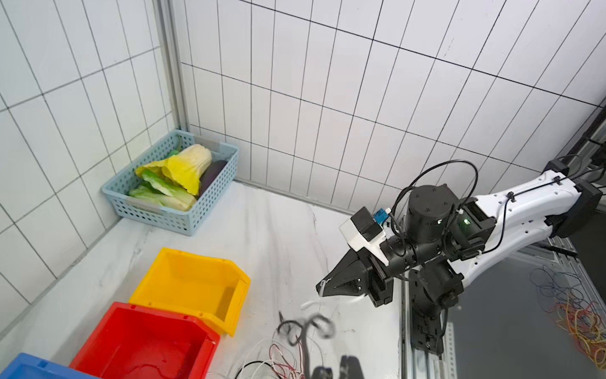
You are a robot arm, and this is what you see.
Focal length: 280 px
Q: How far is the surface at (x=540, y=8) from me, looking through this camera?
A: 54.1 cm.
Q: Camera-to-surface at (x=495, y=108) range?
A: 64.5 cm.
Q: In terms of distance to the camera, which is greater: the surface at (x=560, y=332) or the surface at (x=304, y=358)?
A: The surface at (x=560, y=332).
